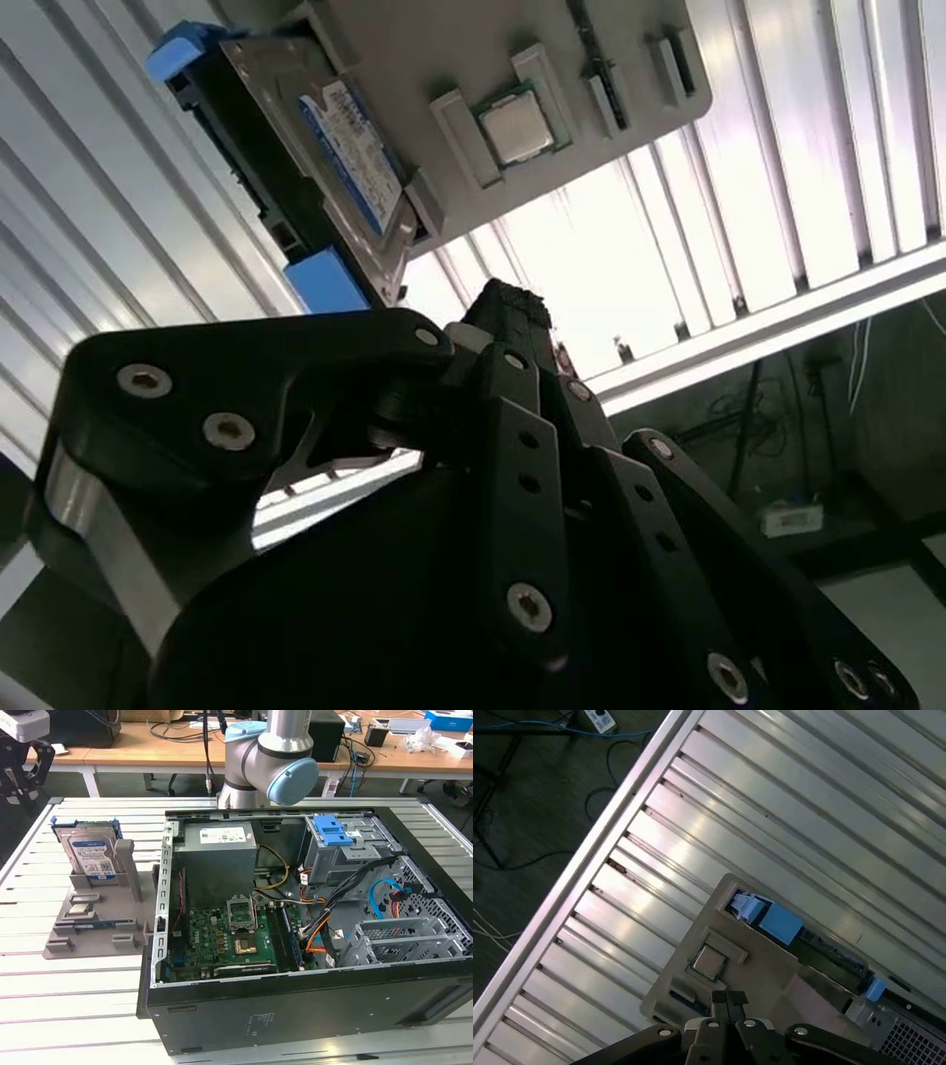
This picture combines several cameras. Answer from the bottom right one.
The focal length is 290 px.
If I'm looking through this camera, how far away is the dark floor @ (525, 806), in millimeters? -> Its depth is about 1180 millimeters.
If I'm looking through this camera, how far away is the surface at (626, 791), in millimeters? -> Its depth is about 364 millimeters.
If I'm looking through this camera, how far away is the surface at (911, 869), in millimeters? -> Its depth is about 373 millimeters.
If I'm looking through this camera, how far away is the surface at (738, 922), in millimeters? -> Its depth is about 360 millimeters.
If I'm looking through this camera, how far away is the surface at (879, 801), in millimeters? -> Its depth is about 371 millimeters.
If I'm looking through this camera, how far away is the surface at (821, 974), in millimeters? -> Its depth is about 218 millimeters.
